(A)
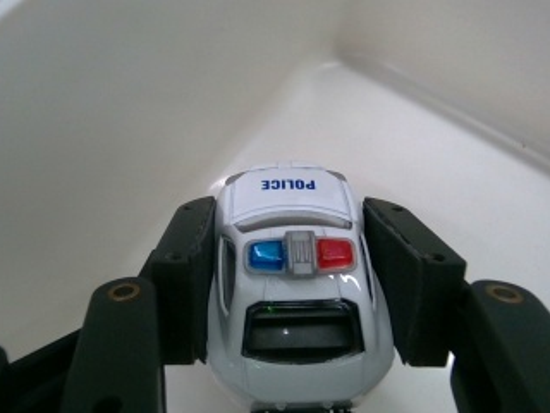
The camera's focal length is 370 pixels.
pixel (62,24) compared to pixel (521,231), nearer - Pixel (62,24).
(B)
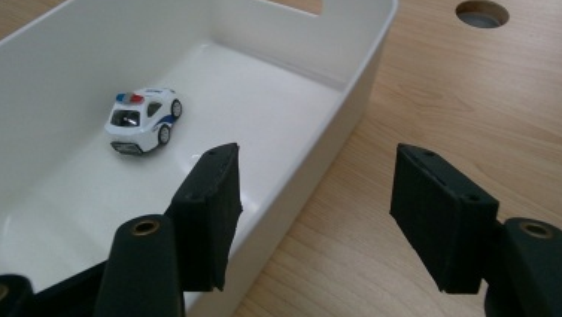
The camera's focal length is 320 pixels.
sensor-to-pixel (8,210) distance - 23.3cm.
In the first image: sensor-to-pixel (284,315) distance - 7.9cm.
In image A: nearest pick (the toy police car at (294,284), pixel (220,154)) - The toy police car at (294,284).
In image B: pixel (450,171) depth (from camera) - 8.3cm.
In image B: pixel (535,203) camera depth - 20.7cm.
